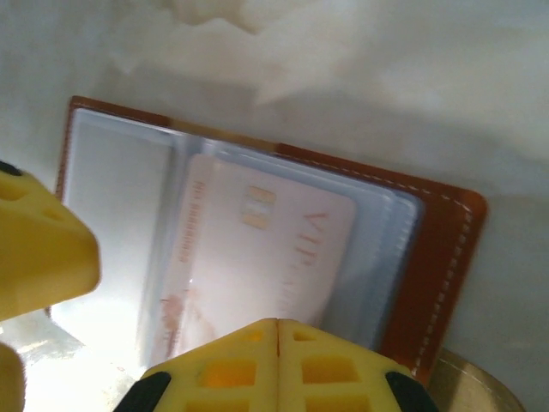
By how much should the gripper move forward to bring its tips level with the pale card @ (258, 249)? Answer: 1.4 centimeters.
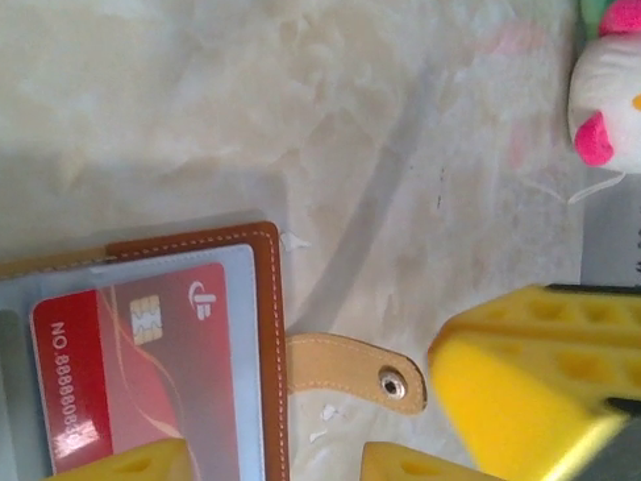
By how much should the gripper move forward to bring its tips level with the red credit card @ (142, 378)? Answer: 3.1 centimeters.
